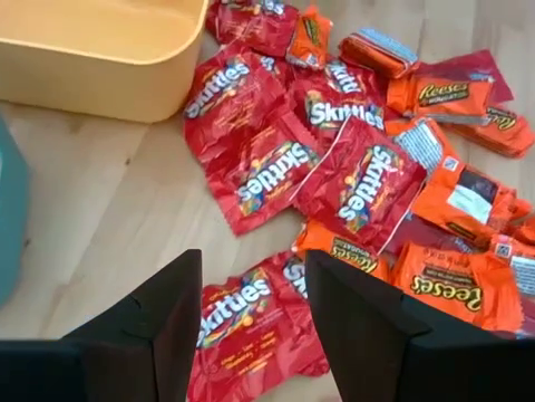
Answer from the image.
**distance from camera to the red packet at pixel (245, 318)? A rough figure will do.**
Depth: 206 mm.

